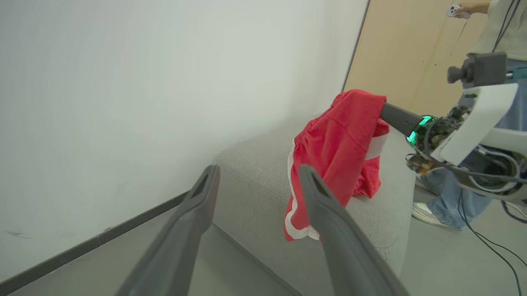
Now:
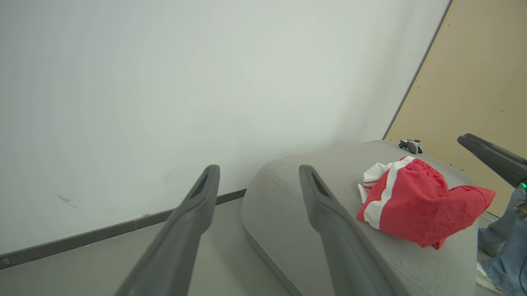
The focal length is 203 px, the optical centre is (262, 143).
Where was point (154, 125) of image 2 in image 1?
[89, 138]
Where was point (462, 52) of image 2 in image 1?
[394, 11]
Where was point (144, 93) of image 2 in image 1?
[67, 107]
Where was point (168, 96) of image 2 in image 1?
[96, 106]
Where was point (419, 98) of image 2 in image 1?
[362, 61]
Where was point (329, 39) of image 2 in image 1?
[262, 17]
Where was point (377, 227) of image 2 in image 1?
hidden
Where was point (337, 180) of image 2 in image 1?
[283, 155]
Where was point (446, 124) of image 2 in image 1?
[389, 82]
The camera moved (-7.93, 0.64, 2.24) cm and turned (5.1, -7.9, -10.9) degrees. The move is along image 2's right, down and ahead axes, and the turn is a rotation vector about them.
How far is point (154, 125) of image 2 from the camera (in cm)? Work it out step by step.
In image 1: (89, 138)
Lens distortion: too large to triangulate
Estimated depth: about 59.1 cm
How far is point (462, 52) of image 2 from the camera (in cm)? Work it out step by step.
In image 1: (394, 11)
Lens distortion: too large to triangulate
Estimated depth: about 139.1 cm
